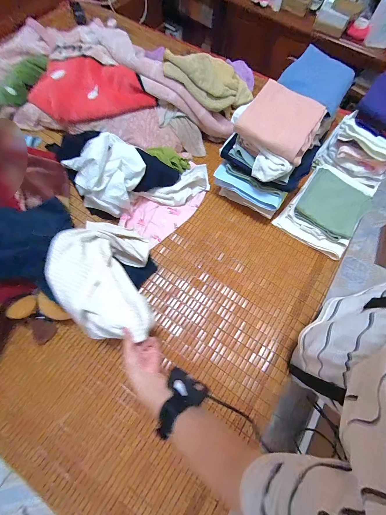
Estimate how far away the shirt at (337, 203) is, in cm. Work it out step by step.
Endpoints: (304, 190), (359, 222)
Actual size ≈ 22.5 cm
Size in the image = sqrt((359 - 304)^2 + (222 - 190)^2) = 64 px
Focal length ≈ 230 px
Depth = focal length * actual size / size in the image = 230 * 22.5 / 64 = 80.9 cm
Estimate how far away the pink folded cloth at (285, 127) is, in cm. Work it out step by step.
Endpoints: (246, 108), (312, 142)
Actual size ≈ 22.7 cm
Size in the image = sqrt((312 - 246)^2 + (142 - 108)^2) = 74 px
Depth = focal length * actual size / size in the image = 230 * 22.7 / 74 = 70.6 cm
